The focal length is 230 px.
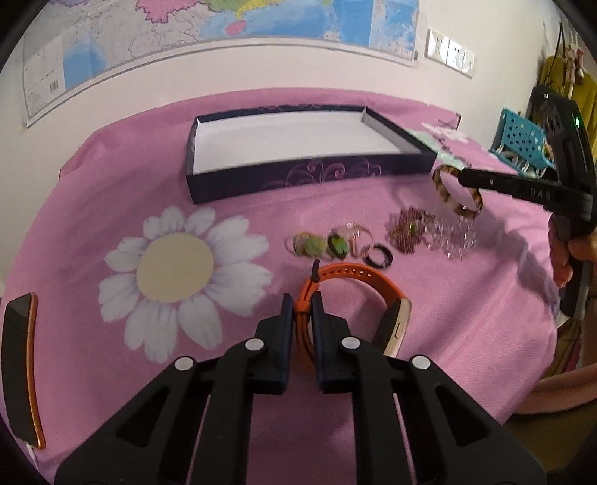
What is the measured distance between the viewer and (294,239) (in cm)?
17.1

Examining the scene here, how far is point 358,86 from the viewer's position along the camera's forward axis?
419 millimetres

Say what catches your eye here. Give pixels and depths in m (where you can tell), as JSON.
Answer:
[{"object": "pink cloth", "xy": [112, 209], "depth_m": 0.183}, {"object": "orange watch", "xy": [351, 272], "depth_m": 0.143}, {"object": "rings", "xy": [338, 244]}]

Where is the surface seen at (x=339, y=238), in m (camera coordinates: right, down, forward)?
(0.029, -0.002, 0.168)

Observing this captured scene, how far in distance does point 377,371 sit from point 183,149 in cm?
32.4

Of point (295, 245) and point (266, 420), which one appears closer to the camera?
point (266, 420)

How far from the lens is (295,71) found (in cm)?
36.2

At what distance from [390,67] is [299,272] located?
53.7 cm

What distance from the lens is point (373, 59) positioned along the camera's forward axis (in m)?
0.373

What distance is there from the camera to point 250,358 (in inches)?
2.71

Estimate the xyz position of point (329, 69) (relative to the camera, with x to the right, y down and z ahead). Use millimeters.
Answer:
(60, -354, 374)

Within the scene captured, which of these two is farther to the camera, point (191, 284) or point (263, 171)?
point (263, 171)

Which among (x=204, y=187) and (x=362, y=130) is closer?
(x=204, y=187)

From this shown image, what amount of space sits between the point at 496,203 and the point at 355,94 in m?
0.357

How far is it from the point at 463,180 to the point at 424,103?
47.0cm

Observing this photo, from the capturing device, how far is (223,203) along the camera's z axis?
19.6cm

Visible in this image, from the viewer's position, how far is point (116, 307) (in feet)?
0.384

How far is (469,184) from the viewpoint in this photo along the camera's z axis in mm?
176
